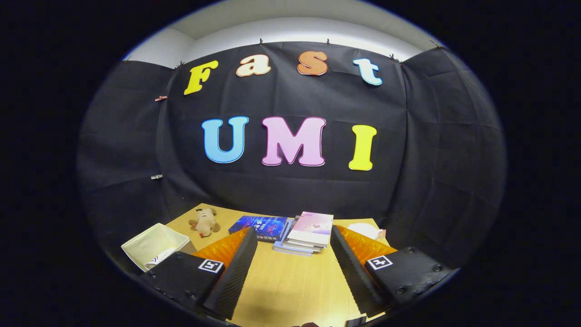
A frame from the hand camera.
point [401, 195] z distance from camera: 76.9 centimetres.
sensor-to-point [412, 115] distance: 64.5 centimetres.
point [402, 108] depth from viewpoint: 67.8 centimetres.
point [259, 86] z-depth: 75.3 centimetres.
camera-to-point [224, 170] distance: 89.3 centimetres.
